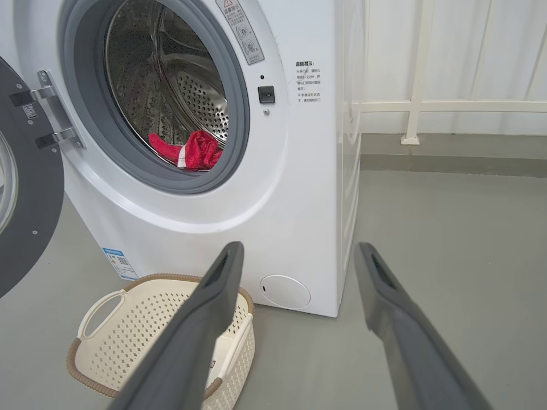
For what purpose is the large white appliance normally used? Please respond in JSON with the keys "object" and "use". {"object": "washing machine", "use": "washing clothes and other fabric items"}
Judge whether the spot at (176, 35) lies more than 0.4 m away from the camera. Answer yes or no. yes
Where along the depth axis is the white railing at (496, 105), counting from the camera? about 1.068 m
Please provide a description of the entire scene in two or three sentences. A white front-loading washing machine stands on a smooth grey floor with its round door open, and a red and white fabric item lies inside the drum. A cream perforated basket with a brown rim sits on the floor in front of it, while a white railing runs along the background on the right. Two dark gripper fingers extend into the view from the bottom edge.
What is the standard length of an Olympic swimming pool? 50 metres
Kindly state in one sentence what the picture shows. The picture shows a gripper's view of an open front-loading washing machine containing a red and white fabric item, with a cream basket on the floor before it.
